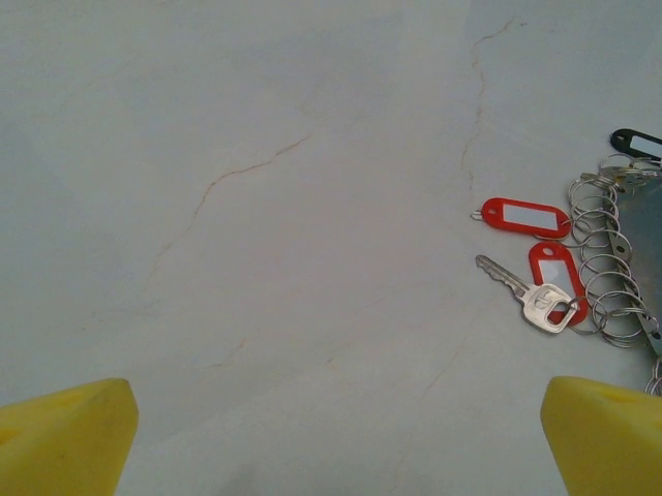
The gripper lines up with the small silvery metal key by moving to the right.
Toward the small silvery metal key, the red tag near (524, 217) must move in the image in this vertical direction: down.
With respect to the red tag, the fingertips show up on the left side of the frame.
